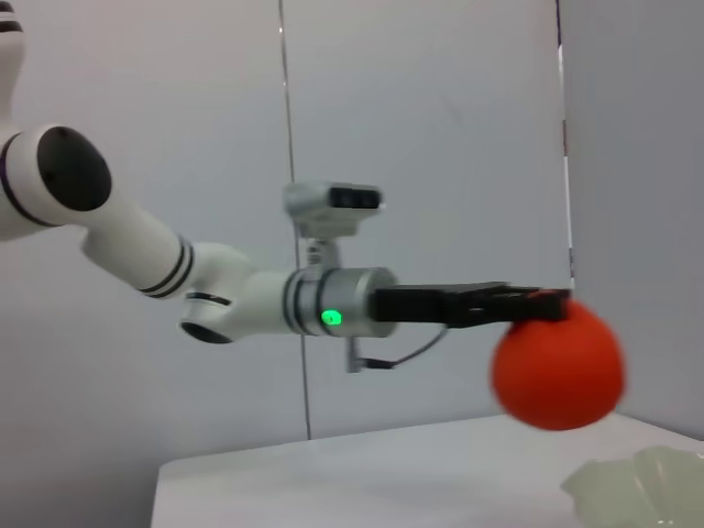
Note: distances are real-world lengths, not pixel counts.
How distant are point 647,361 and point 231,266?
55.9 cm

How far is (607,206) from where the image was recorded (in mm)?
899

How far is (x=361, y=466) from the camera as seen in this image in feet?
2.447

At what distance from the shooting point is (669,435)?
80.6 cm

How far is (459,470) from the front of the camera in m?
0.717

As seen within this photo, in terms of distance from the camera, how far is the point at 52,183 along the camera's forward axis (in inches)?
18.02

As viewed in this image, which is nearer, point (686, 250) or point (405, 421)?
point (686, 250)

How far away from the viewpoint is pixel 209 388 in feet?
2.759

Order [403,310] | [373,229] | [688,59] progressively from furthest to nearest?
[373,229] → [688,59] → [403,310]

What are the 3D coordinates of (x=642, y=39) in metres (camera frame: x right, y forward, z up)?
(0.341, 0.810, 0.273)

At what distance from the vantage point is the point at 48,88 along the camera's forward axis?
0.779 metres

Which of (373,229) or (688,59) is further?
(373,229)

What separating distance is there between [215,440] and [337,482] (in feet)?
0.705

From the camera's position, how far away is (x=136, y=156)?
808mm

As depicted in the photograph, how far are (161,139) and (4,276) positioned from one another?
0.239 metres

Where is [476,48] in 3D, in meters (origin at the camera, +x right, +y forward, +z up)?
(0.162, 0.927, 0.300)

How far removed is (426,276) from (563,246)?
218 mm

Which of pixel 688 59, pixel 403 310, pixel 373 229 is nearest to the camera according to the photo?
pixel 403 310

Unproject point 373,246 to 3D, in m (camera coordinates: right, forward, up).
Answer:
(0.019, 0.897, 0.025)

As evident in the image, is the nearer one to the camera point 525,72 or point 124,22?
point 124,22

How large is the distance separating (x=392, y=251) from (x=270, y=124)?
23.2cm

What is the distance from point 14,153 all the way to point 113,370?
41.1 cm

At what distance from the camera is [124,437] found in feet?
2.666
